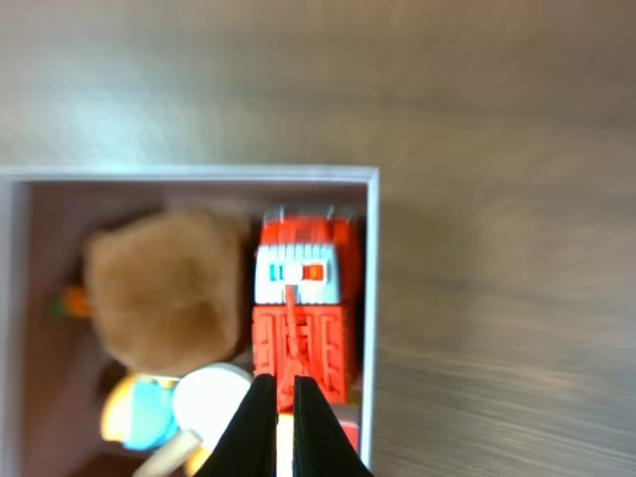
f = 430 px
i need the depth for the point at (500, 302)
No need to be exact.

270 millimeters.

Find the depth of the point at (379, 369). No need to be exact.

279 millimeters.

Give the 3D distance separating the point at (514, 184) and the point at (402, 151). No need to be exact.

70 millimeters.

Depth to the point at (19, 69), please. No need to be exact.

324 millimeters.

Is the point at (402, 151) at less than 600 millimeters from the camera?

Yes.

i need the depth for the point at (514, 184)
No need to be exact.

271 millimeters.

